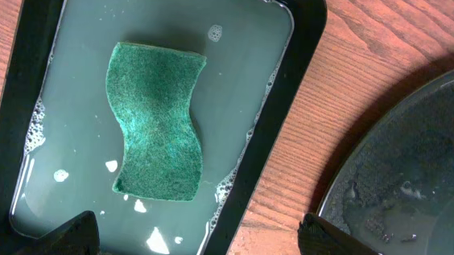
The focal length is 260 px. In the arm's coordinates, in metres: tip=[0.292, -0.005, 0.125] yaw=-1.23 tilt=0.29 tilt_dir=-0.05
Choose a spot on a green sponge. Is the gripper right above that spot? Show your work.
Green sponge: pixel (153, 72)
Where the gripper would land: (182, 155)
Offset right in the picture ≈ -0.020 m
Offset up in the picture ≈ 0.058 m
Picture right, in the arm's axes = (cos(yaw), sin(yaw)) = (cos(-1.23), sin(-1.23)) = (0.334, -0.942)
Picture up, in the arm's axes = (-sin(yaw), cos(yaw)) = (0.942, 0.334)
Move = offset right × picture right + offset up × picture up = -0.020 × (0.334, -0.942) + 0.058 × (0.942, 0.334) = (0.048, 0.038) m
Target = tip + move = (0.292, -0.005) + (0.048, 0.038) = (0.340, 0.033) m
Distance to move = √(0.048² + 0.038²) = 0.061 m
Lined up (within 0.02 m)? 0.061 ≥ 0.02, so no
